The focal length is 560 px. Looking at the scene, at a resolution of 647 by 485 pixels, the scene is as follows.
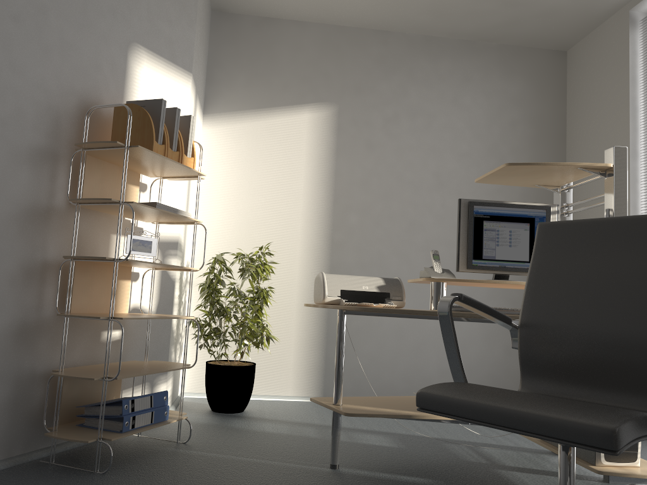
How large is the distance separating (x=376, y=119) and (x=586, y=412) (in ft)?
11.9

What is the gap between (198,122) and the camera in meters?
4.05

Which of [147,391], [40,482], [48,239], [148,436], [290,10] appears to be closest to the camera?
[40,482]

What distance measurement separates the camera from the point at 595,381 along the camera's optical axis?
1.58m

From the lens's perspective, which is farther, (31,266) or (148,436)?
(148,436)

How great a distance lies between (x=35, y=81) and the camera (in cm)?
243

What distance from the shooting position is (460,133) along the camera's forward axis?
460 centimetres

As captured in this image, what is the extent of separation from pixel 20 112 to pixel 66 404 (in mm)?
1296

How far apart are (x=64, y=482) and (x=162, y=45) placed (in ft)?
7.70

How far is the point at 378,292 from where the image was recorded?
113 inches

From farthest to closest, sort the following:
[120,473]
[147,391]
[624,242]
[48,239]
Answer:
[147,391] > [48,239] > [120,473] > [624,242]

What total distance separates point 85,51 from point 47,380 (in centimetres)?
155

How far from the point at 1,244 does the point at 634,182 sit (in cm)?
383

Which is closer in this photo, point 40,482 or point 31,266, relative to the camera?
point 40,482

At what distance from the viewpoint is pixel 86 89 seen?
2707mm

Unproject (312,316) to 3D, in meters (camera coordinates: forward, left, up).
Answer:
(4.30, 0.08, -0.56)

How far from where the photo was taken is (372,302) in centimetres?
280

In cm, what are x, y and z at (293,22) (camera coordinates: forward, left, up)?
(451, 24, 177)

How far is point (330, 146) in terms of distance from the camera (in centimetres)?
445

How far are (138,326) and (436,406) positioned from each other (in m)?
2.16

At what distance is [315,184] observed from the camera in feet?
14.4

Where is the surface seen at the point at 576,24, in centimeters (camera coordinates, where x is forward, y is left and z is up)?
(434, -196, 169)

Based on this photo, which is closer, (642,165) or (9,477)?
(9,477)
